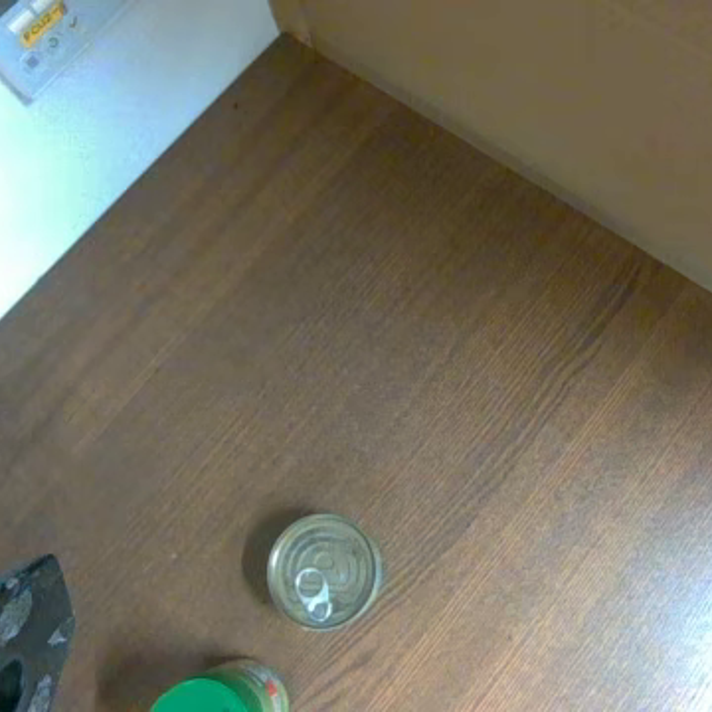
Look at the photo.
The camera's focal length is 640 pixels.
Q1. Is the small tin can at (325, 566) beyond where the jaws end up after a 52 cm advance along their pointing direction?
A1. no

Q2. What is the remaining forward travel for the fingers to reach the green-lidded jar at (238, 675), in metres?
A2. That'd be 0.20 m.

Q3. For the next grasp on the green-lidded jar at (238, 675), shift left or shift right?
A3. Should be left.

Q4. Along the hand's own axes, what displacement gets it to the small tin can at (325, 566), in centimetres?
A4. The gripper should go 6 cm to the left, 24 cm down and 26 cm forward.

